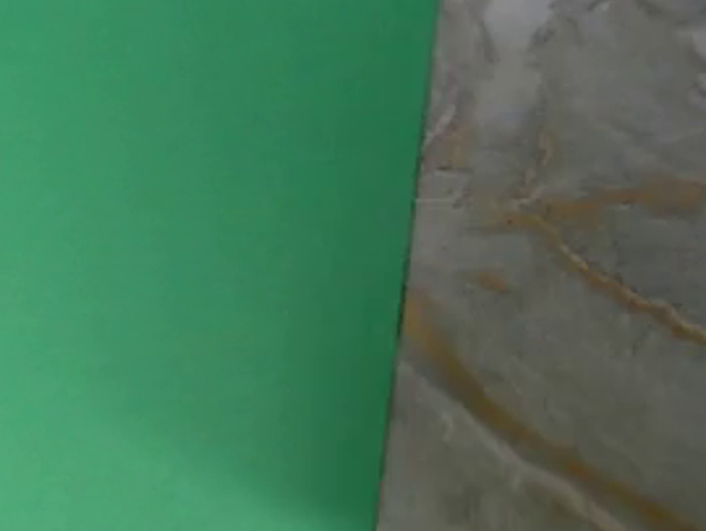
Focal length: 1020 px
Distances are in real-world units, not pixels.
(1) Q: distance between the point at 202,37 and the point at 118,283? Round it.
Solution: Roughly 3 cm in a straight line.
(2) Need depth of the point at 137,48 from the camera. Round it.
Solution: 10 cm or so.
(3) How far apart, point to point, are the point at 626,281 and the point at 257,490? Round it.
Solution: ~4 cm
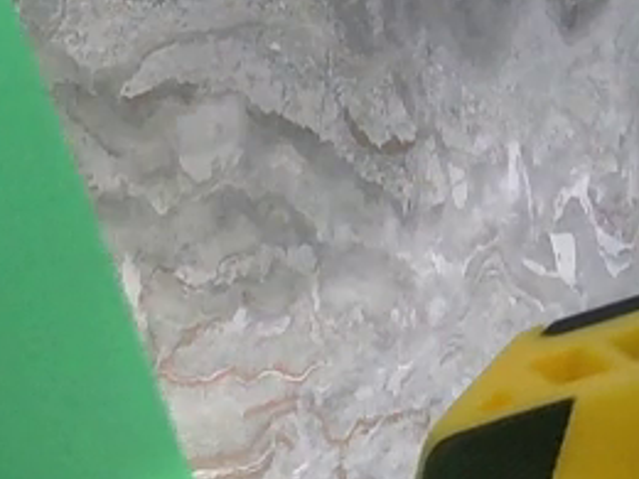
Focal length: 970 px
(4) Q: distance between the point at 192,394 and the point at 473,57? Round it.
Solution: Roughly 16 cm in a straight line.
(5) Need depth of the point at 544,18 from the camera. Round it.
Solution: 37 cm or so.
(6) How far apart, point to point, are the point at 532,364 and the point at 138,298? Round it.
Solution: ~7 cm
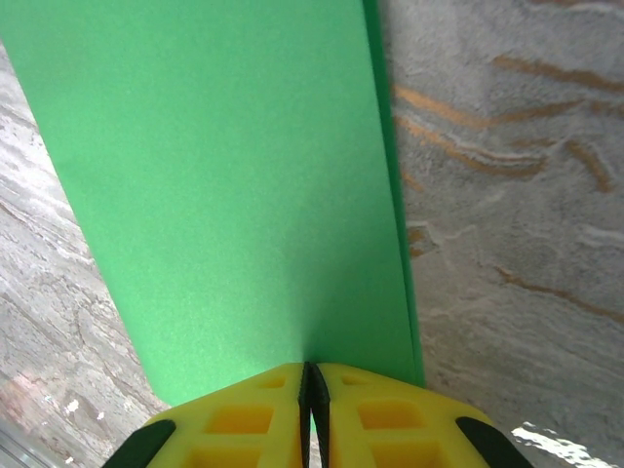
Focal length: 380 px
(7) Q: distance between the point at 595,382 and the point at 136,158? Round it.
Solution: Roughly 10 cm in a straight line.
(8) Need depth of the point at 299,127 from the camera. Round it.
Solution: 7 cm or so.
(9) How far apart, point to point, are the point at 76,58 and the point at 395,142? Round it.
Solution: ~8 cm
